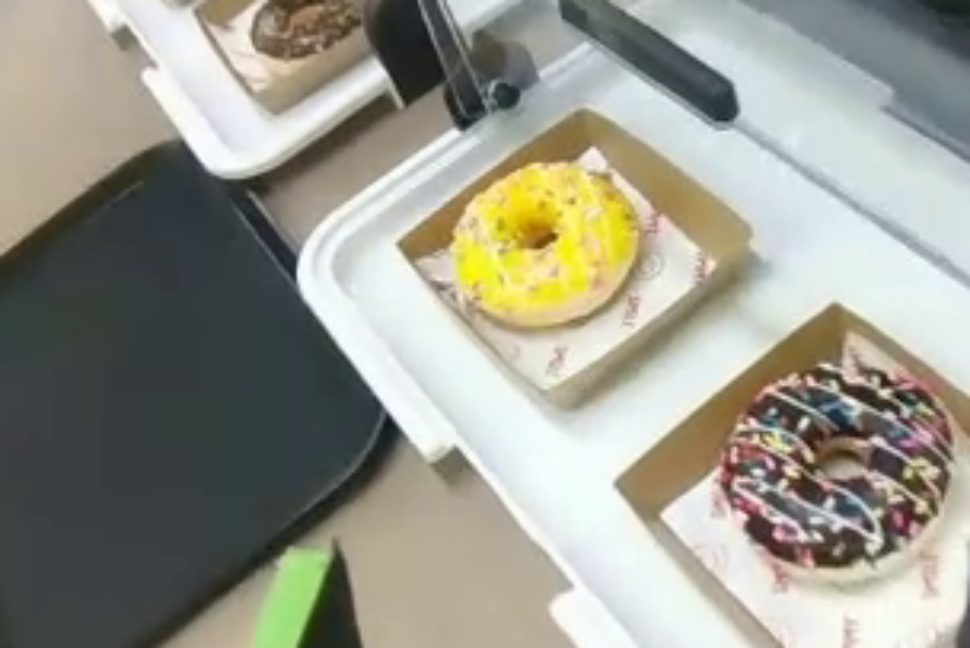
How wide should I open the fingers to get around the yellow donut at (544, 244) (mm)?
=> Maybe 92 millimetres.
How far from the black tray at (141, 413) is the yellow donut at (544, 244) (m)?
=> Roughly 0.274 metres in a straight line.
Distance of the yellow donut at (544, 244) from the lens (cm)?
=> I'd estimate 58.0 centimetres.
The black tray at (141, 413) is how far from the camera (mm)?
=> About 651 millimetres from the camera.
